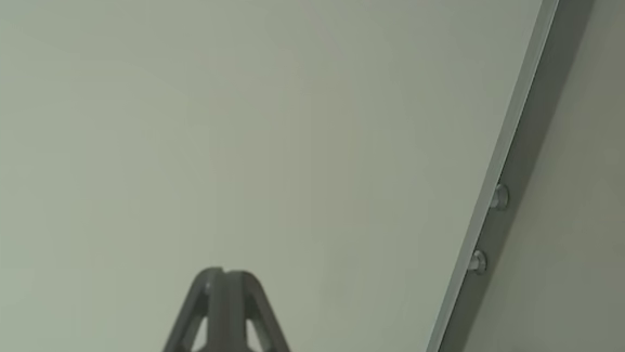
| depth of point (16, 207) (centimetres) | 60.3 |
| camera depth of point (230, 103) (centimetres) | 62.7 |
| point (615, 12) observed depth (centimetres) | 66.8 |
